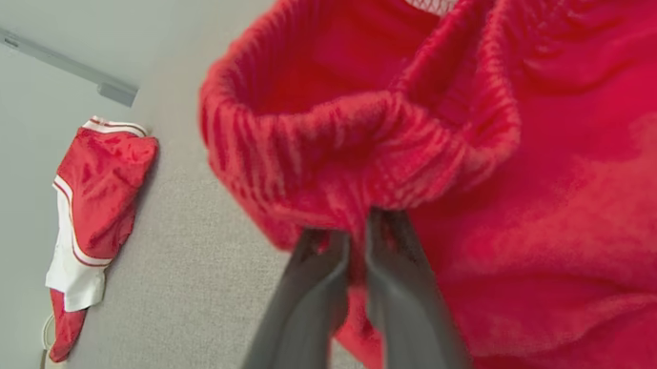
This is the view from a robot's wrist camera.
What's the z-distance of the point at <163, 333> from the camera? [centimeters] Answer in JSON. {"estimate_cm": 36.4}
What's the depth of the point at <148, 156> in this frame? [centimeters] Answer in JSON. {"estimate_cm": 45.8}
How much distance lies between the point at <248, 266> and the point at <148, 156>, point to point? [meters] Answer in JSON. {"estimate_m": 0.221}
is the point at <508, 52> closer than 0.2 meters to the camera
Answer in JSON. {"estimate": true}
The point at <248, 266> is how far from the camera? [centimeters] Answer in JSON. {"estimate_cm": 29.3}
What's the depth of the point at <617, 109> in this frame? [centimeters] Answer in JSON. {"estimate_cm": 12.8}
